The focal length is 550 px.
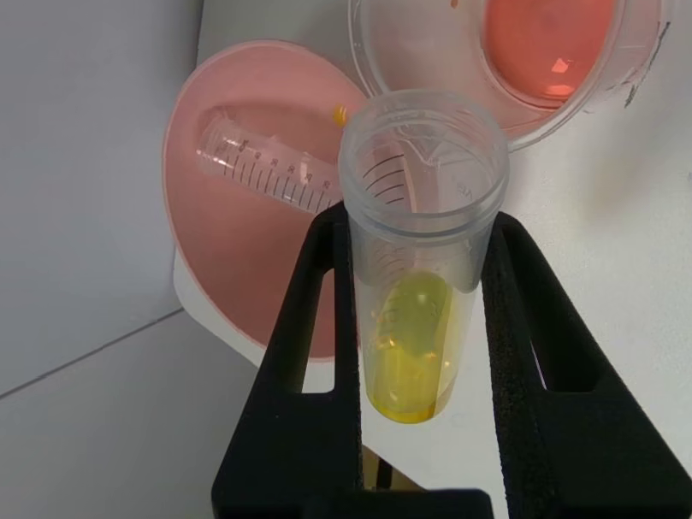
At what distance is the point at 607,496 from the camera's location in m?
0.06

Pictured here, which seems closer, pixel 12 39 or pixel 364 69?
pixel 364 69

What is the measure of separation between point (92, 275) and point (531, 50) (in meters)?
0.30

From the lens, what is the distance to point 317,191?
27.4cm

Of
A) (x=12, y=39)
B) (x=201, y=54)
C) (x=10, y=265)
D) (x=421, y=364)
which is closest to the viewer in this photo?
(x=421, y=364)

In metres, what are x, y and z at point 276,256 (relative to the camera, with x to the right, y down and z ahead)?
(-0.039, -0.002, 0.321)

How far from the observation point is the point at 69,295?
368 mm

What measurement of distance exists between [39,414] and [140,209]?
163mm

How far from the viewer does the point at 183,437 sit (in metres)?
0.58

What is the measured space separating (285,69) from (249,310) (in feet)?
0.41

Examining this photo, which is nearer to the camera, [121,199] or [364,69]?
[364,69]

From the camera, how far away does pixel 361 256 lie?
0.388ft

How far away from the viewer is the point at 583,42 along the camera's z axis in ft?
0.74

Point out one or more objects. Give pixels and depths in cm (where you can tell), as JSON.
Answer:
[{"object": "pink bowl", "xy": [239, 247], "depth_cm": 31.6}, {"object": "empty graduated tube", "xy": [264, 173], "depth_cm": 27.4}, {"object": "small clear beaker", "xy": [512, 34]}]

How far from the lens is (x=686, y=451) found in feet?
0.84

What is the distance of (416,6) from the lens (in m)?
0.19

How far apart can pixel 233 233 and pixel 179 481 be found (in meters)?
0.42

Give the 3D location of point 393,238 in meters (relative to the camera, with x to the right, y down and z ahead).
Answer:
(0.009, -0.004, 0.107)
